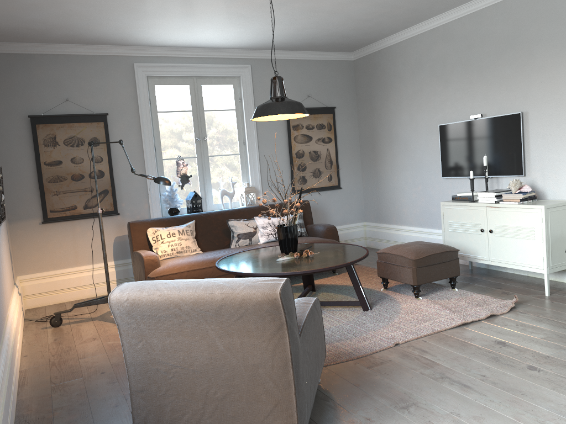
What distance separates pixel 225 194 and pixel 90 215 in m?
1.54

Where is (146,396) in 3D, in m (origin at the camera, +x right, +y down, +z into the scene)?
(-0.62, 0.85, 2.22)

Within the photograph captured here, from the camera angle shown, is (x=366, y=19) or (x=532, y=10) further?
(x=366, y=19)

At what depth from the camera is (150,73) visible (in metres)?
5.64

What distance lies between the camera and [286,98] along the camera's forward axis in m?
4.01

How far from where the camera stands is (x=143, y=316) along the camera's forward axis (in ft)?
6.93

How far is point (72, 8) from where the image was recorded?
163 inches

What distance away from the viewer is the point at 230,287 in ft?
6.60

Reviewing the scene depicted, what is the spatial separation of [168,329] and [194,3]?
318cm

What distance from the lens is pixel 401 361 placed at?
3.01 meters

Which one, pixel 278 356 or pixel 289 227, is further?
pixel 289 227

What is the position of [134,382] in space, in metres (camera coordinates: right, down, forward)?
(-0.68, 0.79, 2.23)

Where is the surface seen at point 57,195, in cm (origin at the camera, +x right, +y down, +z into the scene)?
(-241, -14, 523)

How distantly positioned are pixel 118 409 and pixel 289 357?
1.27 metres

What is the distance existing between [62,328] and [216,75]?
11.0 feet

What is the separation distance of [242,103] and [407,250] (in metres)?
3.00

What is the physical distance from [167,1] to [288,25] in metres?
1.45

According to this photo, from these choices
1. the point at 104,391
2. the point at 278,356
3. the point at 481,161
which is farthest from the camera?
the point at 481,161

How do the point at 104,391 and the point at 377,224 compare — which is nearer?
the point at 104,391

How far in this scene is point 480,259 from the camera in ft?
15.2

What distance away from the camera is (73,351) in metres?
3.72

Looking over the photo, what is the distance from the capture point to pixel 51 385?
3.11 metres

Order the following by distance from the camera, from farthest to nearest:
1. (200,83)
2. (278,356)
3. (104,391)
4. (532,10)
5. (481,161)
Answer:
1. (200,83)
2. (481,161)
3. (532,10)
4. (104,391)
5. (278,356)
